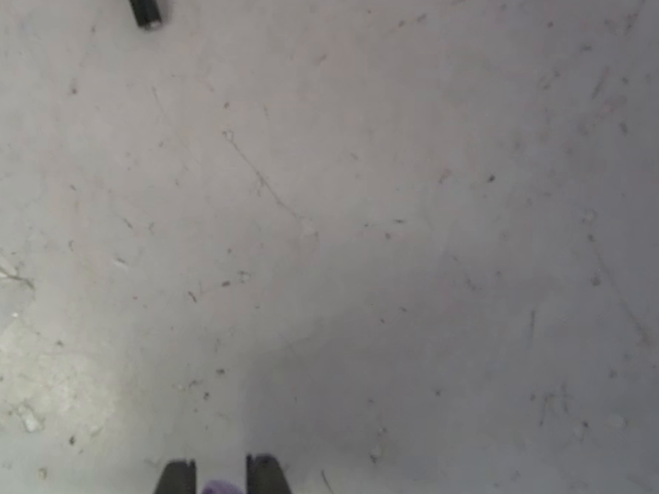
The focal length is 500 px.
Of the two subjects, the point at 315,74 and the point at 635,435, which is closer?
the point at 315,74

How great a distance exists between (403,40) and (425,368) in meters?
0.073

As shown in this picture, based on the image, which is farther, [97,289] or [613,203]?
[613,203]

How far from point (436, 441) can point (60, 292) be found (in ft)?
0.316

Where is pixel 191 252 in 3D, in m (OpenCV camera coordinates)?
(-0.033, 0.001, 0.116)

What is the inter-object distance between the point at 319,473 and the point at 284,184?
0.066 meters

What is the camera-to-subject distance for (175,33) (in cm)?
10.9

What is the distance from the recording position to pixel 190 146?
4.44 inches

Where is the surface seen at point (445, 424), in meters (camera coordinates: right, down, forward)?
(0.025, 0.039, 0.132)

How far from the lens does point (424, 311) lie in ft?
0.419

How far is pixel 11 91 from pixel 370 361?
105 millimetres

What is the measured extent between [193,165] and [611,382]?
109 mm

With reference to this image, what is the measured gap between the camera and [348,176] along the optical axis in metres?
0.121

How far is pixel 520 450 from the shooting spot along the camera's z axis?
136 mm

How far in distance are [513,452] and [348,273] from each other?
5.6 cm

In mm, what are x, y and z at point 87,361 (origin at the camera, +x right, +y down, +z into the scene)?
(-59, 26, 114)

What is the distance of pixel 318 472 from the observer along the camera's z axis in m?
0.127

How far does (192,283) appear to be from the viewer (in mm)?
116

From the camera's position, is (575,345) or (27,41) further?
(575,345)

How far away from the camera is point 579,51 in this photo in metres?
0.128

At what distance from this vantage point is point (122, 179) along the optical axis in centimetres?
11.0
